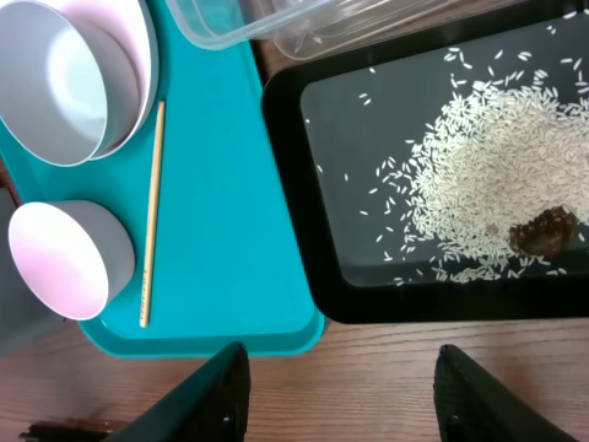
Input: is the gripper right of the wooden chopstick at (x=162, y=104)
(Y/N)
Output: Y
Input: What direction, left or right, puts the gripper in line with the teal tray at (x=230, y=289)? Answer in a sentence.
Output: In the photo, the teal tray at (x=230, y=289) is found to the left of the gripper.
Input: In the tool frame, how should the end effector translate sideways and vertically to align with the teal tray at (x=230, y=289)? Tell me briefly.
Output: Move 4.1 in left and 5.6 in down.
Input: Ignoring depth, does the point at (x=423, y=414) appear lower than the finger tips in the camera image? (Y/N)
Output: Y.
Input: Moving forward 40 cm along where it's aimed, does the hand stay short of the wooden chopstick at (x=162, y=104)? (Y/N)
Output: N
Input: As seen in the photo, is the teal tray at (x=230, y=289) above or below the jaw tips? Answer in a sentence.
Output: In the photo, the teal tray at (x=230, y=289) is above the jaw tips.
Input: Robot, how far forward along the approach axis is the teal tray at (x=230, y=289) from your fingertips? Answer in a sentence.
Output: In the gripper's forward direction, the gap from the tips to the teal tray at (x=230, y=289) measures 9.5 in.
